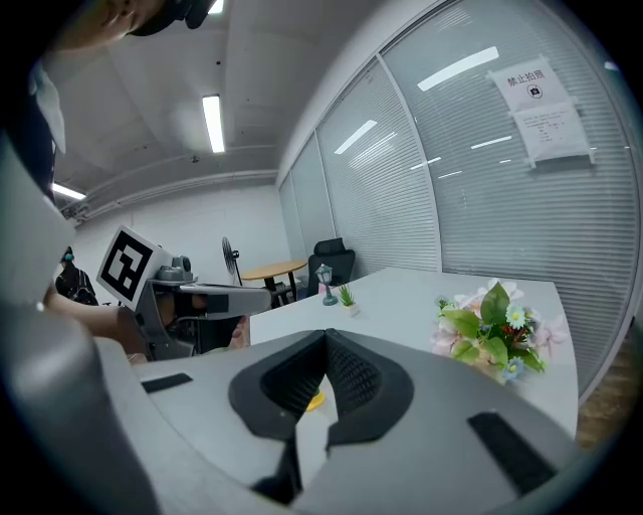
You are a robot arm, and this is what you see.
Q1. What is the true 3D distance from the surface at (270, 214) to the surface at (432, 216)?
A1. 342.1 centimetres

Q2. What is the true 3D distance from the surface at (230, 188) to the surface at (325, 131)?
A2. 280.8 centimetres

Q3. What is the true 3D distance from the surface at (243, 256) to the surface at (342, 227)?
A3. 273.3 centimetres

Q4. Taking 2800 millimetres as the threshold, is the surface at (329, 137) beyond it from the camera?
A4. no

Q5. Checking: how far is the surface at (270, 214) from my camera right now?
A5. 347.8 centimetres

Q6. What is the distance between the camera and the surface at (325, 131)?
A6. 141.1 centimetres

